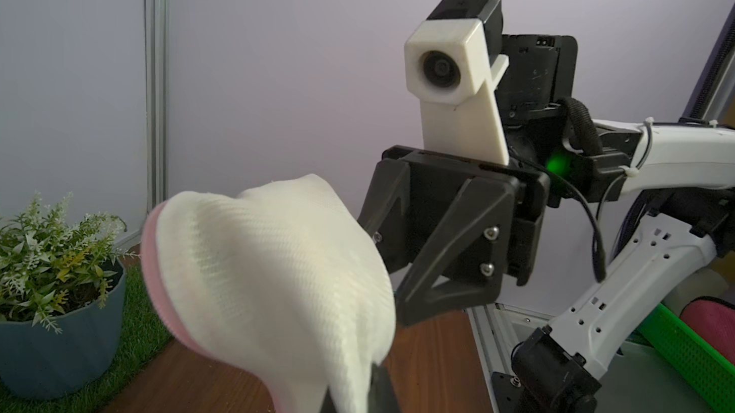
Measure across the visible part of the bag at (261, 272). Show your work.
True size ≈ 6.8 cm
Edge pixels: (199, 193), (367, 409)
Size in pixels = √((367 − 199)² + (409 − 193)²) = 274 px
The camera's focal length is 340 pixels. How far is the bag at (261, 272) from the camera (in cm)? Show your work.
Depth = focal length × true size / size in pixels = 340 × 6.8 / 274 = 8.4 cm
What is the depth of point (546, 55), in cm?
23.2
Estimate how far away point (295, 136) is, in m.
0.662
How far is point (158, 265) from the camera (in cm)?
8.5
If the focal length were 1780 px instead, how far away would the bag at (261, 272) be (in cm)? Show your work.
Depth = focal length × true size / size in pixels = 1780 × 6.8 / 274 = 44.2 cm
